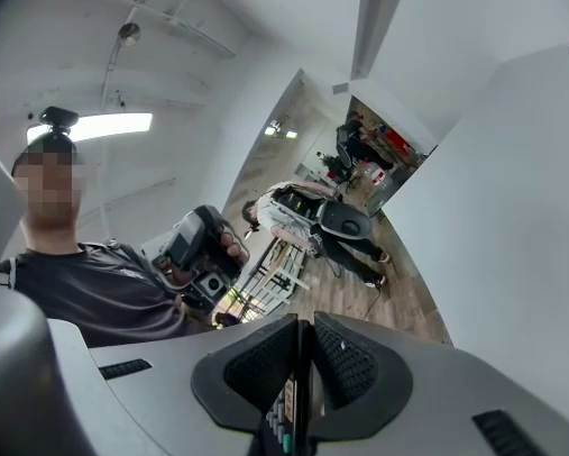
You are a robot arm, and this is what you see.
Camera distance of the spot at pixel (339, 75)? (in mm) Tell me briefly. The spot at pixel (339, 75) has a depth from the camera of 1394 mm.
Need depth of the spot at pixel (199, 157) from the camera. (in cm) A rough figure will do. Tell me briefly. Looking through the camera, the spot at pixel (199, 157) is about 234 cm away.
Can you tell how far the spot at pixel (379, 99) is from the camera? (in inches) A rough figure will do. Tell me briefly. The camera is separated from the spot at pixel (379, 99) by 54 in.
